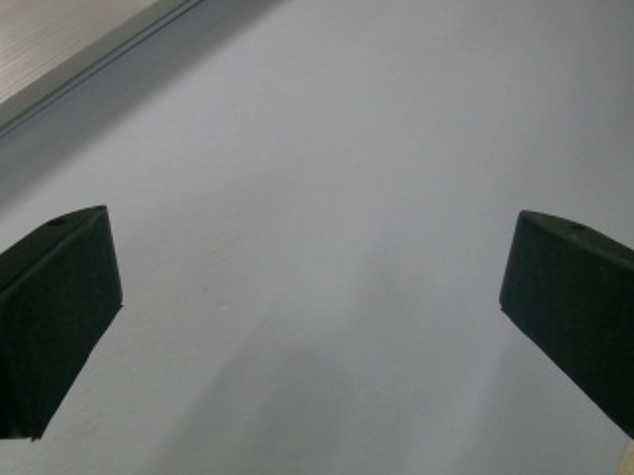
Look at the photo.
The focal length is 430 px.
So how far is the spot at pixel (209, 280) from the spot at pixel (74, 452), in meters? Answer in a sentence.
Measured point to point, the spot at pixel (209, 280) and the spot at pixel (74, 452) are 0.068 meters apart.
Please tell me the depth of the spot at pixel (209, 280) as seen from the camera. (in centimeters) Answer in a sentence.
In this image, the depth of the spot at pixel (209, 280) is roughly 15.6 centimeters.
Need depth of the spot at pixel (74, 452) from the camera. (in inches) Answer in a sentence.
The range from the camera to the spot at pixel (74, 452) is 4.9 inches.
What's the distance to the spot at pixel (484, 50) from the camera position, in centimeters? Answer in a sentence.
Looking through the camera, the spot at pixel (484, 50) is about 22.7 centimeters away.
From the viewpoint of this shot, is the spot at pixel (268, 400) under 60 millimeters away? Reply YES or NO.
NO
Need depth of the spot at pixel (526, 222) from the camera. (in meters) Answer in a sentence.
The spot at pixel (526, 222) has a depth from the camera of 0.091 meters.
